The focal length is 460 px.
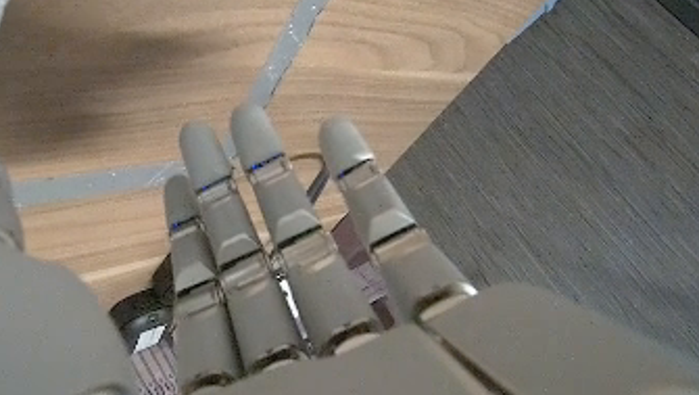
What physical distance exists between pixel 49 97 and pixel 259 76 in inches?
4.33

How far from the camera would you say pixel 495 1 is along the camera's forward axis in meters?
0.35

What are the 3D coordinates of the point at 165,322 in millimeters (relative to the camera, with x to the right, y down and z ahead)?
(-158, 100, 373)

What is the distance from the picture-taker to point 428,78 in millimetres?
380

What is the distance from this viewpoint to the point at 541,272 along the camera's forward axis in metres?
1.59

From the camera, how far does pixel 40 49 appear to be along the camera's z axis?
15.1 cm

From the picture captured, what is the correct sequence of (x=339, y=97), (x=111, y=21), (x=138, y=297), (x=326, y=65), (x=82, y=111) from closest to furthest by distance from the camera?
1. (x=111, y=21)
2. (x=82, y=111)
3. (x=326, y=65)
4. (x=339, y=97)
5. (x=138, y=297)

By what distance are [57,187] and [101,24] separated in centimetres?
8.9

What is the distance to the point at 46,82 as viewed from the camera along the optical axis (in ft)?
0.53

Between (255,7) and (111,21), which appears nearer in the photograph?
(111,21)

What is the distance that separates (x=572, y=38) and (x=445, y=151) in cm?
42.6

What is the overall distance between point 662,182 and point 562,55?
1.316 ft

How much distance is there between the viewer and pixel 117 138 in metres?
0.21

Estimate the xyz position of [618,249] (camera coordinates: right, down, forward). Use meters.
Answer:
(0.683, 0.140, 1.478)

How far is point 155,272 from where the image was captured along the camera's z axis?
35.1cm

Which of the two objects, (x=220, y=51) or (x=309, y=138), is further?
(x=309, y=138)

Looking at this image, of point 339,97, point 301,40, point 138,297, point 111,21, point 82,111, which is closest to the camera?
point 111,21

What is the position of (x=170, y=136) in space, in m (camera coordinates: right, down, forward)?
(-0.096, -0.031, 0.238)

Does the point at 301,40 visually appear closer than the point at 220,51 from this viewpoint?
No

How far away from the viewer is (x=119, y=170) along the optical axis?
0.23m

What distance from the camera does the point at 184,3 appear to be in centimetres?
18.2

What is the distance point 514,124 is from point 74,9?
5.174 feet

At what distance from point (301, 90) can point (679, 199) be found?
4.564ft
